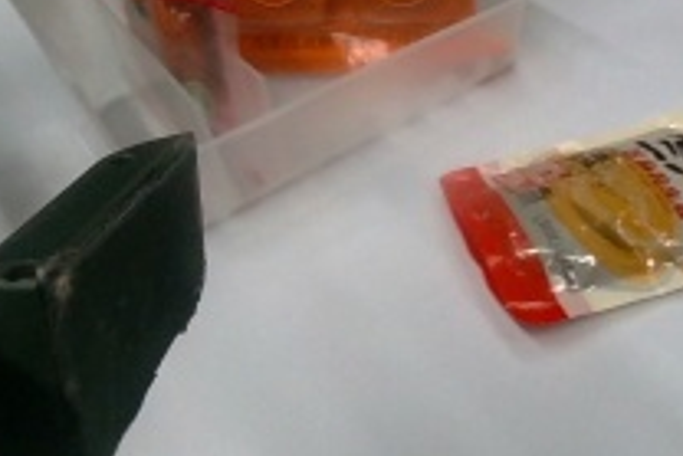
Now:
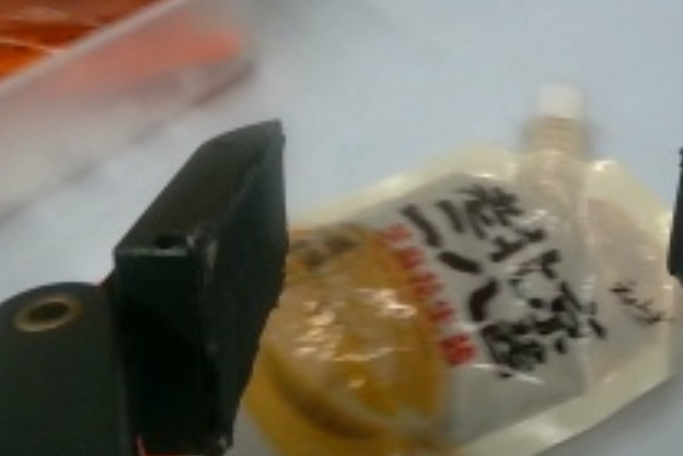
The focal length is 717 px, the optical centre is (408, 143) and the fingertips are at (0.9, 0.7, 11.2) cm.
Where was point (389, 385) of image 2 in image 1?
[646, 224]
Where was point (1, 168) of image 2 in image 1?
[372, 113]
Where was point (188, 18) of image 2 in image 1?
[486, 28]
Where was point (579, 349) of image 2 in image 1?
out of view
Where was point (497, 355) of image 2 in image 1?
out of view
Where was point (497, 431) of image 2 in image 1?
out of view
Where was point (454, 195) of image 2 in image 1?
[668, 137]
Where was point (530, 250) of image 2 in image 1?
out of view
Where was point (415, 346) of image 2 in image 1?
[659, 207]
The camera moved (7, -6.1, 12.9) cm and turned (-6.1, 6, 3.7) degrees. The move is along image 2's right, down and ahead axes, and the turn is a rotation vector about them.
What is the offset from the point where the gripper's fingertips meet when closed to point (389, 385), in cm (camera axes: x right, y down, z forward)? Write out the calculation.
Match in image 1: (646, 224)
Lens distortion: small
With the camera's turn undone = (646, 224) rotated by (6.1, -6, -3.7) degrees = (566, 133)
Shift in y = 133 - 385 = -252 px
Pixels from centre = 133 - 143 = -10 px
Depth = (focal length × move down - pixels from centre × move ahead) / shift = (717 × (-6.1) - (-10) × 12.9) / (-252) = (-4373.7 - (-129)) / (-252) = -4244.7 / (-252) = 16.8 cm
Right of the camera = (x - centre x) × depth / focal length = (389 - 408) × 16.8 / 717 = -0.4 cm
Down from the camera = (y - centre y) × depth / focal length = (385 - 143) × 16.8 / 717 = 5.7 cm
From the fingertips = (right, down, depth) - fingertips = (-0.4, 5.7, 16.8) - (0.9, 0.7, 11.2) = (-1.3, 5.0, 5.6) cm
Would the fingertips close on that exact spot? no
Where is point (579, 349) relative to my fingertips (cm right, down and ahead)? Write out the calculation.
Match in image 1: out of view, so can't triangulate
Depth ≈ 18.3 cm
Right of the camera = (x - centre x) × depth / focal length = (579 - 408) × 18.3 / 717 = 4.4 cm
Down from the camera = (y - centre y) × depth / focal length = (349 - 143) × 18.3 / 717 = 5.3 cm
From the fingertips = (right, down, depth) - fingertips = (4.4, 5.3, 18.3) - (0.9, 0.7, 11.2) = (3.5, 4.6, 7.1) cm
Would the fingertips close on that exact spot? no
